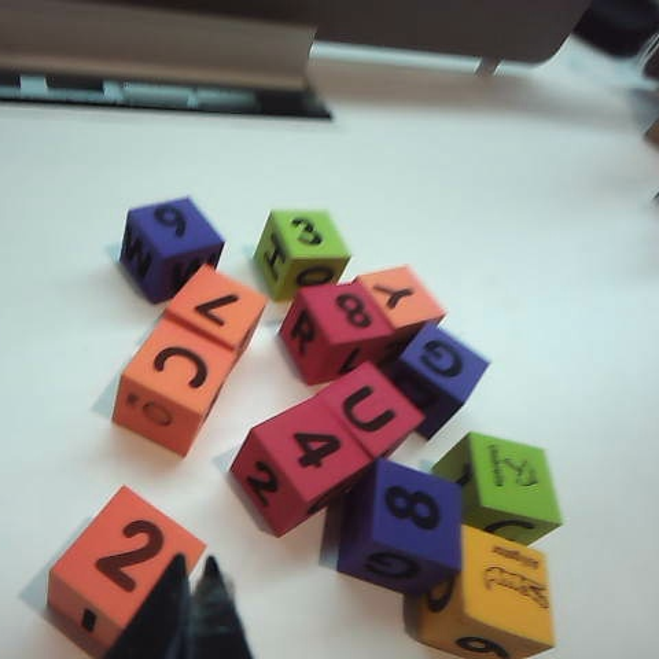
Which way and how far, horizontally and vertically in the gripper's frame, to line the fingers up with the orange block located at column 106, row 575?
left: 0.056 metres; down: 0.147 metres
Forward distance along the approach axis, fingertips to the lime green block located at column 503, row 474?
0.220 metres
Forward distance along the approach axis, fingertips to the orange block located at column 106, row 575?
0.122 metres
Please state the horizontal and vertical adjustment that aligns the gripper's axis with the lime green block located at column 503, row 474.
right: 0.155 metres; down: 0.175 metres
